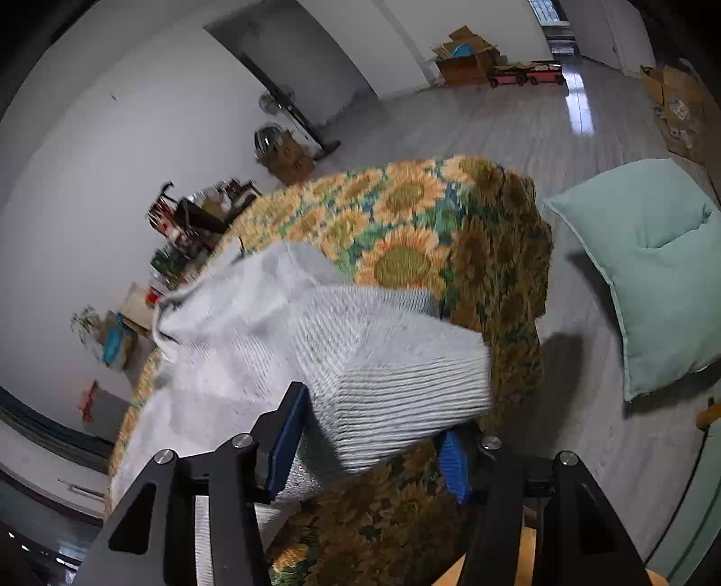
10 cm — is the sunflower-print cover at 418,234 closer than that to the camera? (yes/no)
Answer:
No.
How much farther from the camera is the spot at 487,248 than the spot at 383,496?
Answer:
Approximately 4.0 cm.
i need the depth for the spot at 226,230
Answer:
Estimated at 188.9 cm.
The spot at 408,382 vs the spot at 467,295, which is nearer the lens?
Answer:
The spot at 408,382, by the look of it.
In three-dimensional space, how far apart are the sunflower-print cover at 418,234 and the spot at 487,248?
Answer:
It comes to 7.7 cm.
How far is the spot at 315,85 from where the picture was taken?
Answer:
Maybe 249.3 cm.
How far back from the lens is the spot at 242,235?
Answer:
It's about 51.3 cm away.
